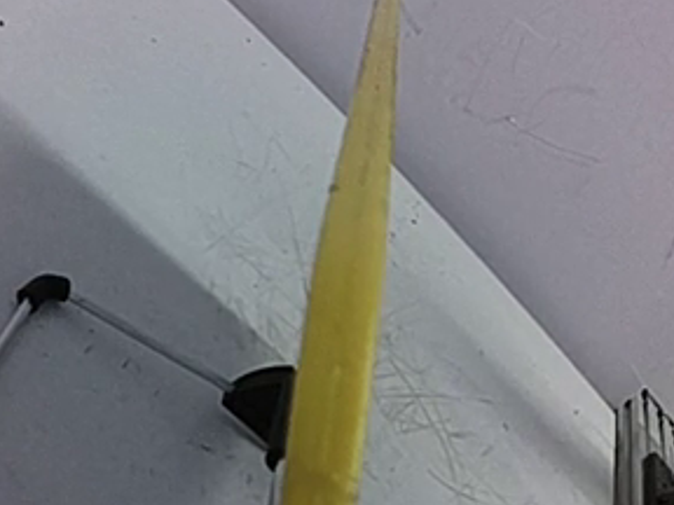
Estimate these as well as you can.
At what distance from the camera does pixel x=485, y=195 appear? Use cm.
77.9cm
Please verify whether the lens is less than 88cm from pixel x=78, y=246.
yes
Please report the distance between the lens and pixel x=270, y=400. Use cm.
36.3cm
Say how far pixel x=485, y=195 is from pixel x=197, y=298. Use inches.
17.4in
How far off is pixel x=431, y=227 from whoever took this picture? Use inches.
28.5in
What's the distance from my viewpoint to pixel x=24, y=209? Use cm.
35.2cm
